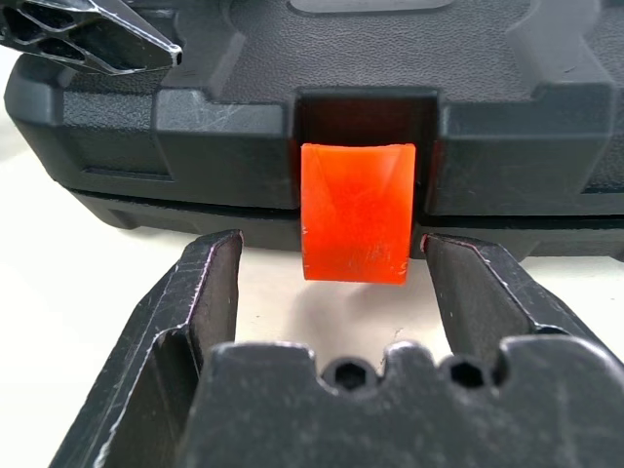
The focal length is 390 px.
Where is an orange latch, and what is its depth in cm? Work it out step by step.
Position in the image: (353, 210)
Endpoints: (355, 282), (358, 146)
Size in the image = √((358 − 355)² + (282 − 146)²) = 136 px
Actual size ≈ 3.5 cm
Depth = focal length × actual size ÷ size in the image = 390 × 3.5 ÷ 136 = 10.0 cm
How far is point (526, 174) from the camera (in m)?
0.093
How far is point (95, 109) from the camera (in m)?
0.109
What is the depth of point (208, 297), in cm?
7.0
